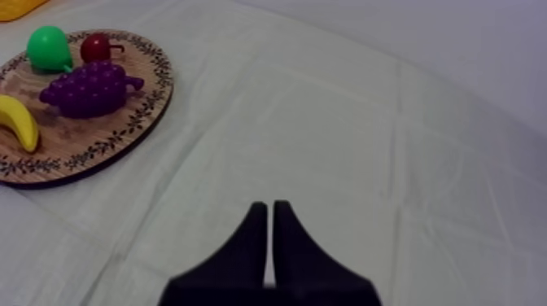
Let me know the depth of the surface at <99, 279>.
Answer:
Approximately 22 cm.
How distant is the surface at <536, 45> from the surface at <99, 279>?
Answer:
Approximately 82 cm.
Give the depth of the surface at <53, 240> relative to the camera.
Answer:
Approximately 23 cm.
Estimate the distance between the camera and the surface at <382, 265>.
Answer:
Approximately 29 cm.
